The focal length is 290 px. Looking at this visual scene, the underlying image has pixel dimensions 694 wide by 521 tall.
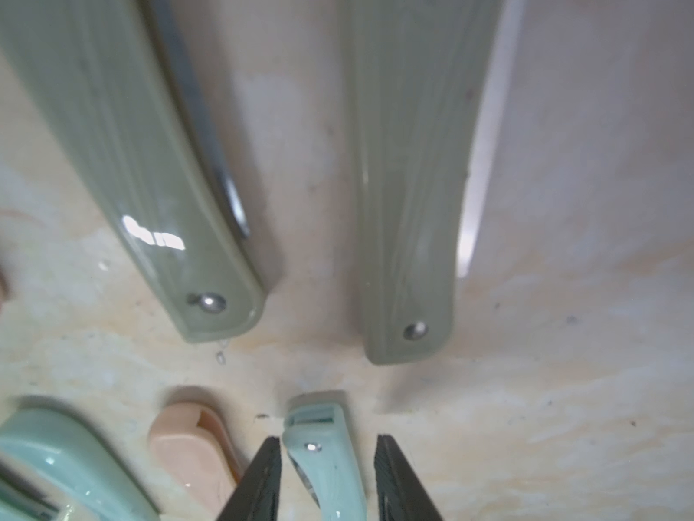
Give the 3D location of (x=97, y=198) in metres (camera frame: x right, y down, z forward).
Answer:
(-0.041, -0.009, 0.046)

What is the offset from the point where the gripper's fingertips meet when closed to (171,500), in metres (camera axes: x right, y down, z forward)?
(-0.081, 0.054, 0.040)

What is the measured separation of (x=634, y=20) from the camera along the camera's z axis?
0.147 feet

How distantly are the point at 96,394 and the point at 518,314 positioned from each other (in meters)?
0.12

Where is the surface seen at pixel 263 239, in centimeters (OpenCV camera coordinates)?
(-1.7, -0.4, 5.8)

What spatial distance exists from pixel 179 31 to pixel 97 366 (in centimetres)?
8.4

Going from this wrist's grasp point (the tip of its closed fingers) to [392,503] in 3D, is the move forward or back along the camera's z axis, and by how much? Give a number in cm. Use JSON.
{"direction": "back", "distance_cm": 2.1}

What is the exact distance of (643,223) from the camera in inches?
2.41

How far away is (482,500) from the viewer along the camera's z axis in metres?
0.15

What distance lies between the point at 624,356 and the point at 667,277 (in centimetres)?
2.8

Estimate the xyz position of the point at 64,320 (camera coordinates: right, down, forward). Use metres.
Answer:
(-0.072, 0.014, 0.069)

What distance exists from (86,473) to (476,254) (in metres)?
0.13

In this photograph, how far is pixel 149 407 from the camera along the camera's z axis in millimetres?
88

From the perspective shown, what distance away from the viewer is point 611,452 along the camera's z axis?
120mm

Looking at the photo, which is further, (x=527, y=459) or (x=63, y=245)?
(x=527, y=459)

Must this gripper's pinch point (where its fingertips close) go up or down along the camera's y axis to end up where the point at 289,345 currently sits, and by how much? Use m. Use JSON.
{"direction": "up", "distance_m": 0.035}

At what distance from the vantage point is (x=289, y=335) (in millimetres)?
71

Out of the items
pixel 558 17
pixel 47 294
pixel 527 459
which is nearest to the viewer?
pixel 558 17

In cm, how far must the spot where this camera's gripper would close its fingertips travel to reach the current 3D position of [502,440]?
6.6

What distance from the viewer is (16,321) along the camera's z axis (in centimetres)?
6.9

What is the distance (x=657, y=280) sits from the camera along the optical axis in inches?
2.73

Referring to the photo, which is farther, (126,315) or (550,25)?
(126,315)

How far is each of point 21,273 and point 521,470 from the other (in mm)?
183

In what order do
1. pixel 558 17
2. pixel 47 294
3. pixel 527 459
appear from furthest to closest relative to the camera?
pixel 527 459, pixel 47 294, pixel 558 17

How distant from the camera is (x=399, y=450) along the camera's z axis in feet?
0.27

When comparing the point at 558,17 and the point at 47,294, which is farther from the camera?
the point at 47,294

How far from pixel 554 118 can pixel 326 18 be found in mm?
39
